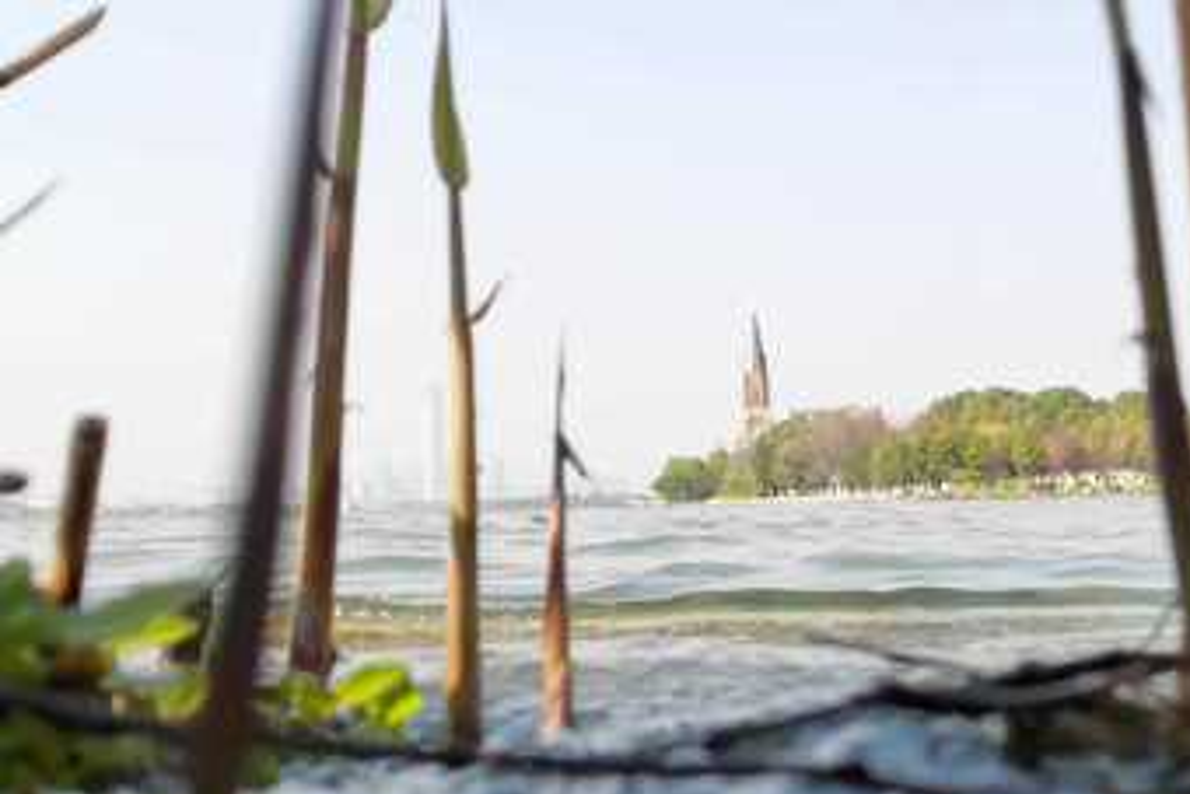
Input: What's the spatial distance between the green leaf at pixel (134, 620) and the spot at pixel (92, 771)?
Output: About 76 mm, straight-line.
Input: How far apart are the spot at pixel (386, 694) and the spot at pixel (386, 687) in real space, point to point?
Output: Just about 3 mm.
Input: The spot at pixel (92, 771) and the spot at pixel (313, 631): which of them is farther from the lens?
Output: My answer is the spot at pixel (313, 631).
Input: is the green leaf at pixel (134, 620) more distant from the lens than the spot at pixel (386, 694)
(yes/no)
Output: No.
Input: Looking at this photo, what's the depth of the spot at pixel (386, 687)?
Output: Maybe 1082 mm.
